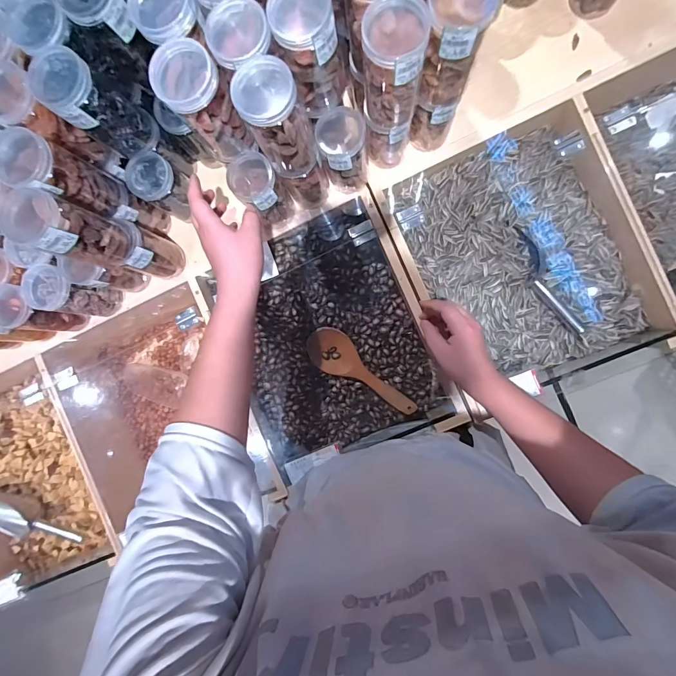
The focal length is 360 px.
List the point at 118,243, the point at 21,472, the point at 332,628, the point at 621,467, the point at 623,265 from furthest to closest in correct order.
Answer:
the point at 21,472 → the point at 623,265 → the point at 118,243 → the point at 621,467 → the point at 332,628

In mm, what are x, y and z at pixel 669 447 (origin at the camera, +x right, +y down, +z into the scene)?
(1309, 431, 1436)

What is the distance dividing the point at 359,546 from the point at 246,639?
0.114 meters

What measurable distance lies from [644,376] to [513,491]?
1511 mm

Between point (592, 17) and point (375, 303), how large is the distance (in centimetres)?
53.6

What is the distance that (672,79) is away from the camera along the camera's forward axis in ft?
2.201

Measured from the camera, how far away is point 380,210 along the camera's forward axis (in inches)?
23.06

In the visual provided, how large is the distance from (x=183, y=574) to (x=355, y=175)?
0.520 metres

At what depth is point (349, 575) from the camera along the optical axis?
0.952 ft

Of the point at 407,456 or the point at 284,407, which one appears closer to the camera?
the point at 407,456

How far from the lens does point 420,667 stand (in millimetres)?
204

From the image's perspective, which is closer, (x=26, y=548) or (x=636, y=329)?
(x=636, y=329)

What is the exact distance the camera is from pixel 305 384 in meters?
0.662

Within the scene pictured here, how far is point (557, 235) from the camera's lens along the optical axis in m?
0.591

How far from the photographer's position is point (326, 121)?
0.470 m

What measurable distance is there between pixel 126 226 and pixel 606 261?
73.5cm

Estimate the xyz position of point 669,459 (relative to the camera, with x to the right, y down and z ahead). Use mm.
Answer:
(1305, 477, 1430)

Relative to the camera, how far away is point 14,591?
69.6 centimetres

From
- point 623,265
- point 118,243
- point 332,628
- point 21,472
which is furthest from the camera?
point 21,472

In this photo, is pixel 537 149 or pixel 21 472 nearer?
pixel 537 149

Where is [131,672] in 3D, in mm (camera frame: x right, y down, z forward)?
(-125, 202, 219)

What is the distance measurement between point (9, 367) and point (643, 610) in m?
0.985

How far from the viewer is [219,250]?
1.403 ft
